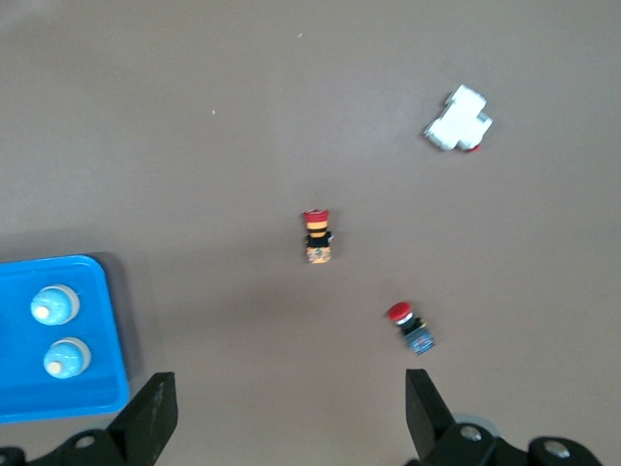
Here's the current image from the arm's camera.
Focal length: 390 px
Measured from the camera, the surface at <598, 142> is 560 millimeters away.
Looking through the camera, the surface at <260, 338> is about 632 millimeters away.
From the viewpoint of this photo, the surface at <620, 410> is 622 millimeters away.
The camera sees the surface at <476, 303> at a depth of 606 millimeters.
The actual distance between the surface at <501, 270> and the surface at <260, 338> is close to 395 millimeters.
